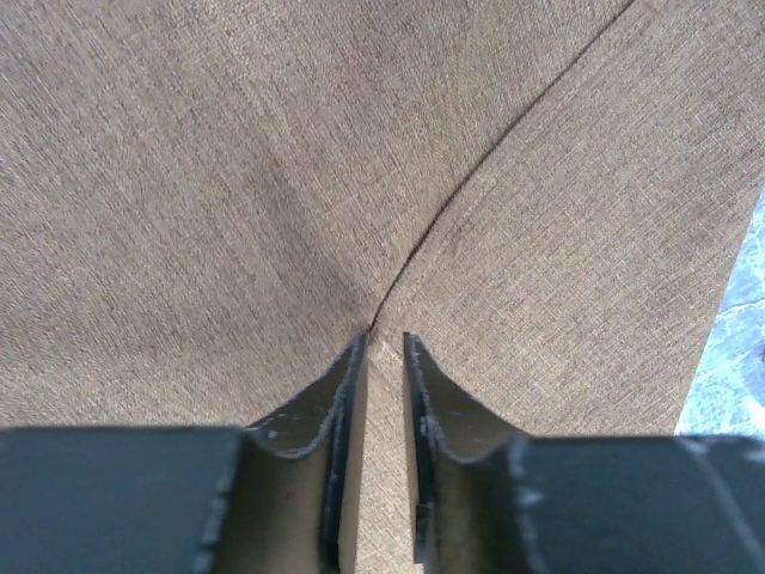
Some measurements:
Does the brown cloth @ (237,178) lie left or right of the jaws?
Hmm, left.
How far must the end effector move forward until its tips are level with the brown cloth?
0.050m from the fingertips.
